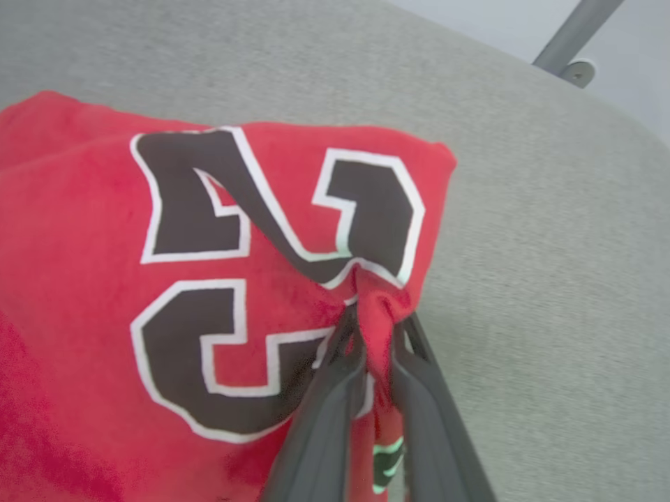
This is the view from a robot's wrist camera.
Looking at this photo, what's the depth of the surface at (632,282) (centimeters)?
21.5 centimeters
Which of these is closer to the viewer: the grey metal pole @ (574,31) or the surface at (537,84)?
the surface at (537,84)
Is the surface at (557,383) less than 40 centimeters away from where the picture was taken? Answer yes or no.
yes
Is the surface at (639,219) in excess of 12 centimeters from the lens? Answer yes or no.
yes
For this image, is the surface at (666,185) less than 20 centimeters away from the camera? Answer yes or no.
no
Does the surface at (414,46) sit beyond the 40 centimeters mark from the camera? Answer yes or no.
no
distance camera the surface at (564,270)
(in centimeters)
20.6 centimeters
